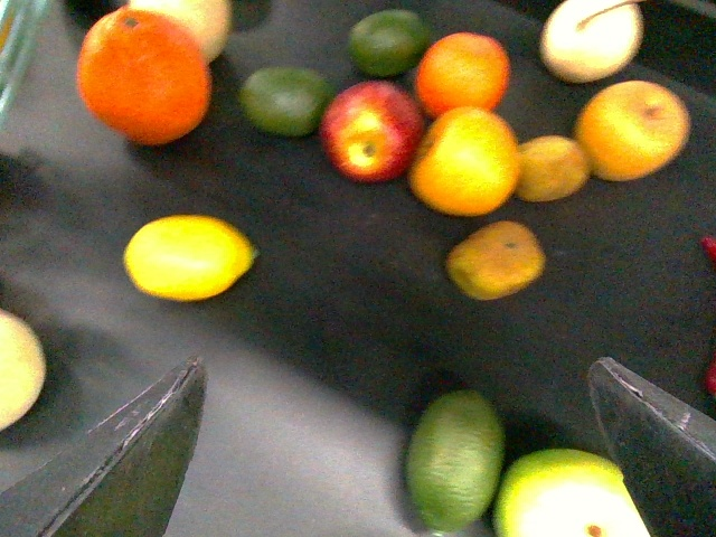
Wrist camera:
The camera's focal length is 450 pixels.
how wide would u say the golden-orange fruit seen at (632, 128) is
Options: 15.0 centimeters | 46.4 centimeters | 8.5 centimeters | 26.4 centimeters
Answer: 8.5 centimeters
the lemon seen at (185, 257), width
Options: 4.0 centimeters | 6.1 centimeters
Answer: 6.1 centimeters
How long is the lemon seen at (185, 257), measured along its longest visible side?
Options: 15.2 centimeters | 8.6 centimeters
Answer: 8.6 centimeters
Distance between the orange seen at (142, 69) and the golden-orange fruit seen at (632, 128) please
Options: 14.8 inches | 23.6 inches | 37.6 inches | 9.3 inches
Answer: 14.8 inches
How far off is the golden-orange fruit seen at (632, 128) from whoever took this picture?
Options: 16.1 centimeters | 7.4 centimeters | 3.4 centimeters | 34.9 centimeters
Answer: 34.9 centimeters
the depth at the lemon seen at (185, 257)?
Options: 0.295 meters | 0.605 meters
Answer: 0.295 meters
